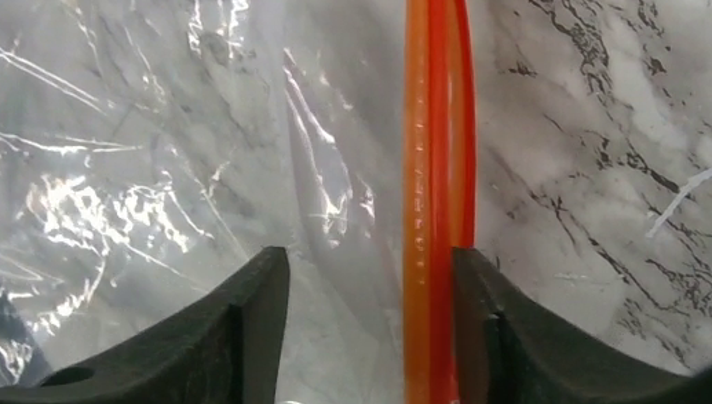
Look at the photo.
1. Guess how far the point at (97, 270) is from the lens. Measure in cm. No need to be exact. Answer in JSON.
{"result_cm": 29}
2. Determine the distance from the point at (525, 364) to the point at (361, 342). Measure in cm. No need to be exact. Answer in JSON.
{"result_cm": 15}
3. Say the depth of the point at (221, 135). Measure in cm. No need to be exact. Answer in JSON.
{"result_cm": 23}
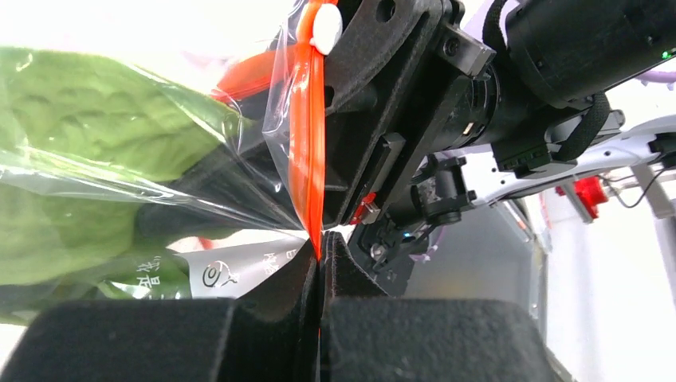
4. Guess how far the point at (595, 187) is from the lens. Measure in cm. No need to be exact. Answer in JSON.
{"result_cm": 125}
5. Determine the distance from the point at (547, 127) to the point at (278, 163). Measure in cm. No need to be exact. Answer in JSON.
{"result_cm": 17}
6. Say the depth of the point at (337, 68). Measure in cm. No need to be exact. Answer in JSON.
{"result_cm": 12}
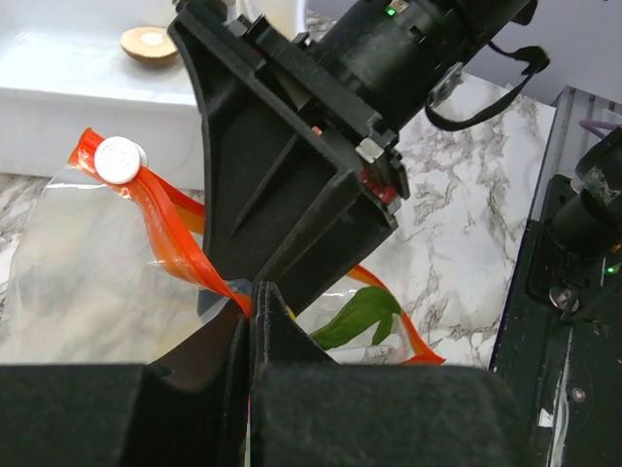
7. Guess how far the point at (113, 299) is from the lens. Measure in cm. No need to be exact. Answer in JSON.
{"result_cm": 37}
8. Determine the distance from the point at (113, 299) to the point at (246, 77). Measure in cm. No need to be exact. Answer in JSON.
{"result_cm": 30}
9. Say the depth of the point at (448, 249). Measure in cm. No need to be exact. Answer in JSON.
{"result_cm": 47}
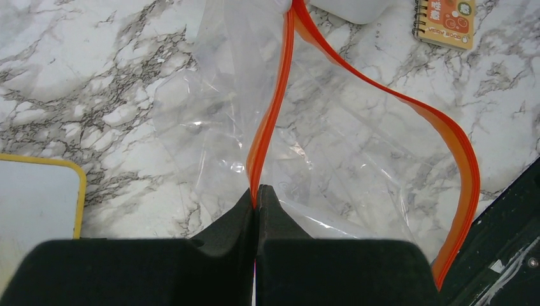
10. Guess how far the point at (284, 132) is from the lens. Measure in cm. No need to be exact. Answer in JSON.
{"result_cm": 34}
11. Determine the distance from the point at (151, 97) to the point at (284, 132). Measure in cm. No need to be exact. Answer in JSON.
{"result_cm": 17}
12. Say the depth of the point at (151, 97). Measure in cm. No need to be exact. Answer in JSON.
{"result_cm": 33}
